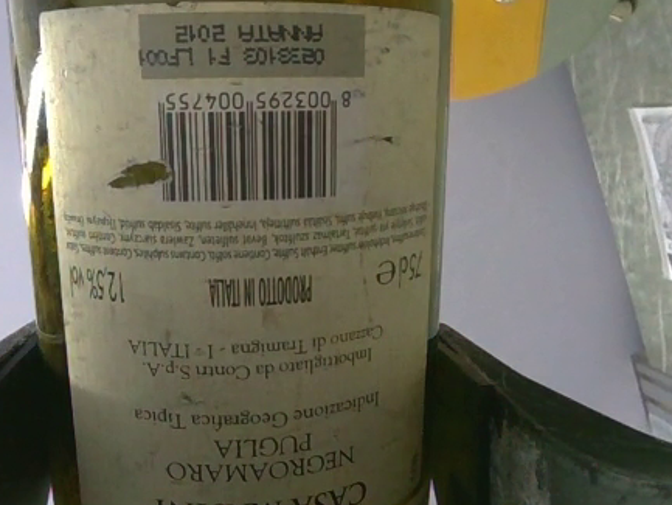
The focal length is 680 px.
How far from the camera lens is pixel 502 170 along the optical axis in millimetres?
803

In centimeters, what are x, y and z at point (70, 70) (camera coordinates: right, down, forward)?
(-3.6, -2.5, 8.8)

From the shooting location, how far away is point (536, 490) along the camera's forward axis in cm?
8.1

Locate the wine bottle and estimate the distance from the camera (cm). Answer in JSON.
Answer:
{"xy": [242, 268], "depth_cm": 9.0}

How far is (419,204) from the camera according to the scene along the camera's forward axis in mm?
104

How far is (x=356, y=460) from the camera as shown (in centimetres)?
10.2

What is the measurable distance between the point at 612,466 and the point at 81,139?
0.07 metres

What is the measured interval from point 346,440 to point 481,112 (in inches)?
29.07

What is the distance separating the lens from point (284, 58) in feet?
0.28

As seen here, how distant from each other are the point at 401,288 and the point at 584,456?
3.8 centimetres

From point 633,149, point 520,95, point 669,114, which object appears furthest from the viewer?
point 520,95

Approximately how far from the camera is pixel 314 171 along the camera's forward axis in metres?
0.09

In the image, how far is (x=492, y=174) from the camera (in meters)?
0.80

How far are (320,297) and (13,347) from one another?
0.06m

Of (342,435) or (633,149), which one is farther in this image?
(633,149)

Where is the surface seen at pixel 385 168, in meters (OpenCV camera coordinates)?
(0.007, -0.012, 0.097)

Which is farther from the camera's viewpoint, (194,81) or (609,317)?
(609,317)

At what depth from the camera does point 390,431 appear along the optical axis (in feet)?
0.35
